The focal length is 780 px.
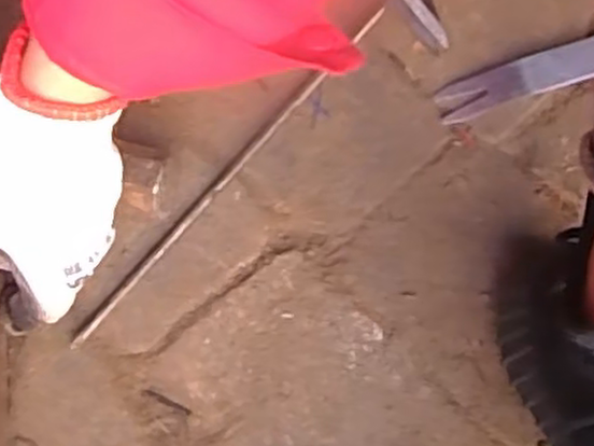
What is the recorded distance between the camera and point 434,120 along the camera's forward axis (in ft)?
1.500

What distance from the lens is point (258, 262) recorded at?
434 mm

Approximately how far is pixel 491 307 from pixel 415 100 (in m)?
0.126

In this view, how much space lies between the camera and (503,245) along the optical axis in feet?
1.446

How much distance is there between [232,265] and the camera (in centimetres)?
43.3

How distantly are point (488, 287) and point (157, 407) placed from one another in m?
0.194

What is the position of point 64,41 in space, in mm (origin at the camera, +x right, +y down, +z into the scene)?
(-83, -64, 284)

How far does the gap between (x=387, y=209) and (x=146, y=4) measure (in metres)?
0.211

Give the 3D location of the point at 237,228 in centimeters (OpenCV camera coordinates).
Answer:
(-3.4, 0.4, 43.8)

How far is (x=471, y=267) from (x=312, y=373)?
107 mm

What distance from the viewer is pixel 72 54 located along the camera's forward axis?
286 millimetres

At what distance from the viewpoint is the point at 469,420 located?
41.0 cm

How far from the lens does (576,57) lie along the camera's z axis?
1.484 ft

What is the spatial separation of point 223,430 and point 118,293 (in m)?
0.095

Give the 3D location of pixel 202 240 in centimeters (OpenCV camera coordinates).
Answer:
(-5.3, 1.1, 43.4)

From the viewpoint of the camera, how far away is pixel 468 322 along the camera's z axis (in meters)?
0.426

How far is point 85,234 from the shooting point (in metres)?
0.359

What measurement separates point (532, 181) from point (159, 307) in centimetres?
22.3
